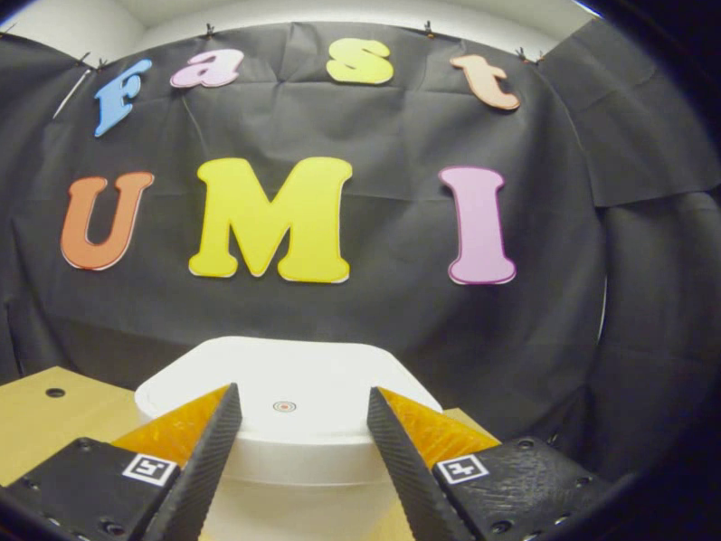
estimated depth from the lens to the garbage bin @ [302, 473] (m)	0.125
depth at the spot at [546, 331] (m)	0.620
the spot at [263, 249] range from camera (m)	0.569
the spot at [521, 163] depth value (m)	0.611
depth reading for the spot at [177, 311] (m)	0.531
